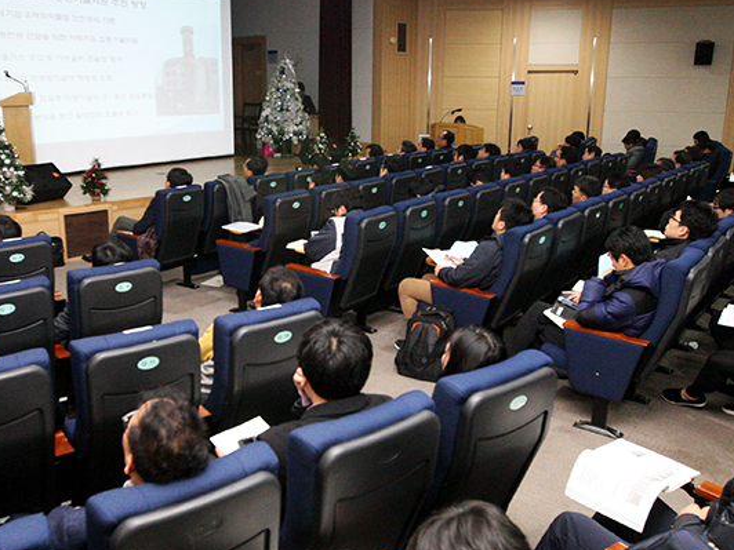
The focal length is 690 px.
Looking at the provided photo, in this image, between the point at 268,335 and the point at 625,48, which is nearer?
the point at 268,335

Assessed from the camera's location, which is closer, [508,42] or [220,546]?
[220,546]

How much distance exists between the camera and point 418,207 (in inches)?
205

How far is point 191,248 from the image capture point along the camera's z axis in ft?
20.4

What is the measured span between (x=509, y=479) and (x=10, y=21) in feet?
27.4

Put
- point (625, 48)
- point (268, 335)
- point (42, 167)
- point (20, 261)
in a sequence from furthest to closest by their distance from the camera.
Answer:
point (625, 48)
point (42, 167)
point (20, 261)
point (268, 335)

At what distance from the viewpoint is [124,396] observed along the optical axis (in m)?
2.56

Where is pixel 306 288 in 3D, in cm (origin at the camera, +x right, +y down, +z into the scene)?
(-43, 10, 497)

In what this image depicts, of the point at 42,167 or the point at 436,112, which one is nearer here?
the point at 42,167

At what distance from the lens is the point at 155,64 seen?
988 cm

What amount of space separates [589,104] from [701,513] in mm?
12252

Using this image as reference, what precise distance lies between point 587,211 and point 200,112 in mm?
7257

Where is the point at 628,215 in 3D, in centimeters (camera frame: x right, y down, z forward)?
(231, -52, 604)

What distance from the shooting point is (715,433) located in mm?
3822

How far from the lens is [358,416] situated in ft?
6.02

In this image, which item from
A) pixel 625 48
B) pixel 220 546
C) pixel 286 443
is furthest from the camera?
pixel 625 48

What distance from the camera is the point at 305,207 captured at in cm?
566

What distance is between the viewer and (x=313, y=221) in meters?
5.87

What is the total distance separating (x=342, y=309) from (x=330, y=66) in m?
9.53

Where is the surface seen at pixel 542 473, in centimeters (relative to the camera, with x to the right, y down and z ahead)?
(86, 97, 337)

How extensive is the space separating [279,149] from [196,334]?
1026 cm

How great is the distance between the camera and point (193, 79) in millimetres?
10471

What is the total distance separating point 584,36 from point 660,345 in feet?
35.7
